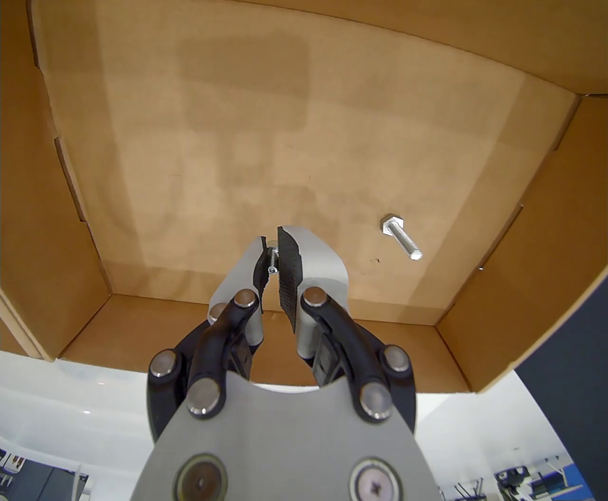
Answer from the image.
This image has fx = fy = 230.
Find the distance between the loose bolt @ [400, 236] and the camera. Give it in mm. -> It's about 141 mm away.
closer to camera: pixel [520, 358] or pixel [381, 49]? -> Pixel [381, 49] is the nearer one.
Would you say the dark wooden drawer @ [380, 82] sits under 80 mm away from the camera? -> I don't see the dark wooden drawer anywhere in the frame.
